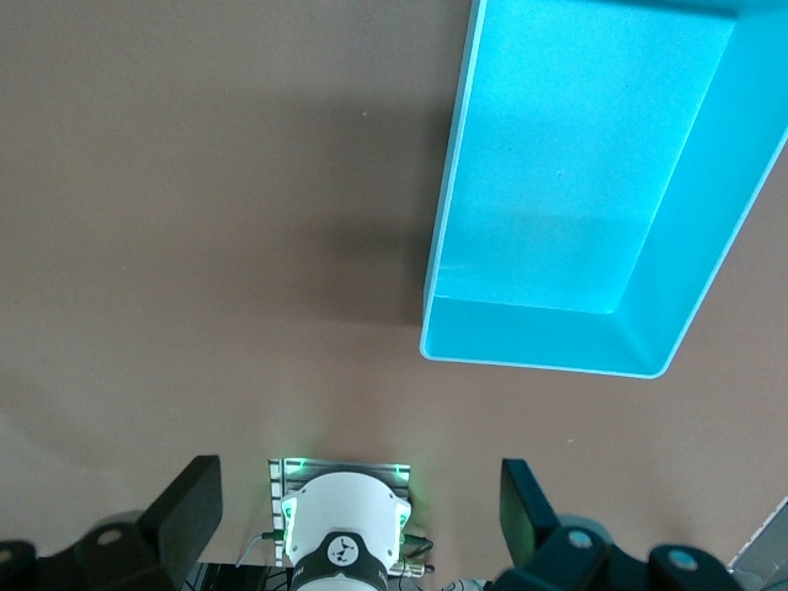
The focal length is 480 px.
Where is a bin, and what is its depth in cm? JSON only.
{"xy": [542, 339], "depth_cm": 48.4}
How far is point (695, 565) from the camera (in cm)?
9.3
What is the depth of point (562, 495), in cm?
70.9
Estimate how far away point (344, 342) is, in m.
0.557
